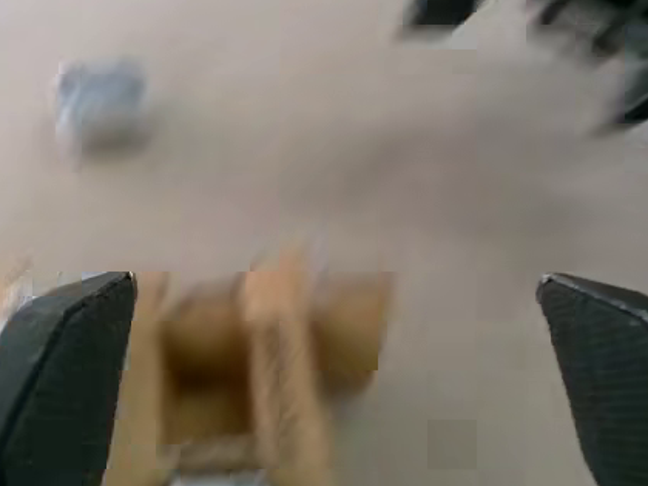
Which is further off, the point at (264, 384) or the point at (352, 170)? The point at (352, 170)
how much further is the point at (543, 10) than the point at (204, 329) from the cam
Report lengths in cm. Roughly 8.7 cm
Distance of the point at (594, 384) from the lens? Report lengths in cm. Roughly 8.7 cm
